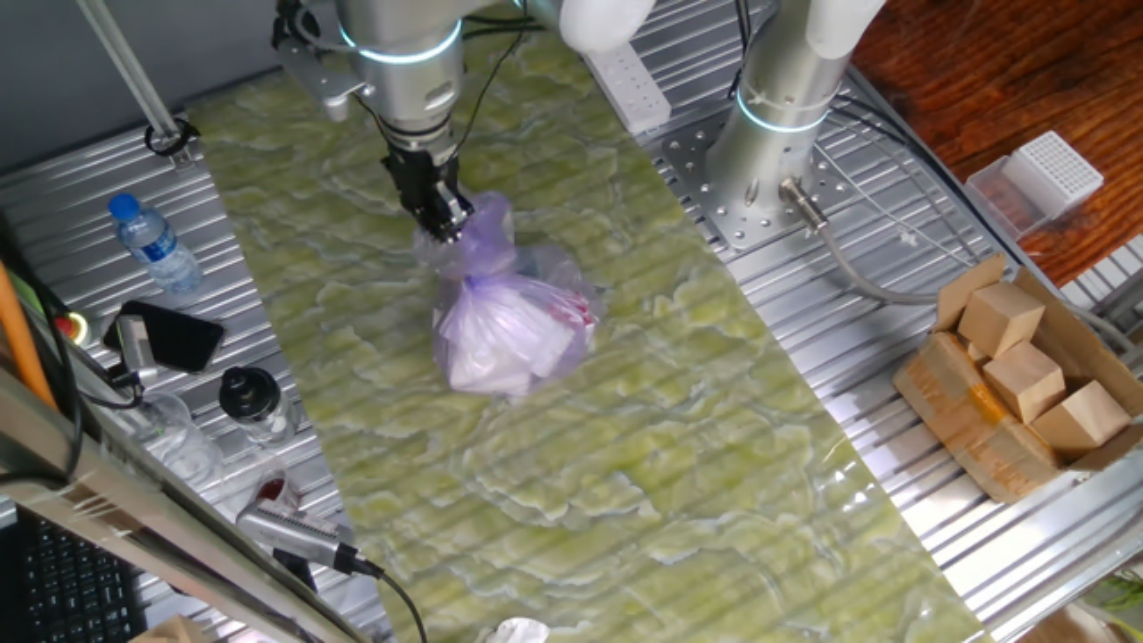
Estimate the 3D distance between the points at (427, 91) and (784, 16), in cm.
46.6
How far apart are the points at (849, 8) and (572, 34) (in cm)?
41.5
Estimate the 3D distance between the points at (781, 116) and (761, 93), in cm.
4.1
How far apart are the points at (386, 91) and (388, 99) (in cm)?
0.8
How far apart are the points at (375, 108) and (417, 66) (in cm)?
7.0
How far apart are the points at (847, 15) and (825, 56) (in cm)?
6.7
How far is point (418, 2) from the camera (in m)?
0.630
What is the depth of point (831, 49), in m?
0.955
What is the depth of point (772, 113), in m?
1.058
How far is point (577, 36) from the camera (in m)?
0.633
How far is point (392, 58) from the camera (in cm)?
68.4
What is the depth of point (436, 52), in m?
0.687
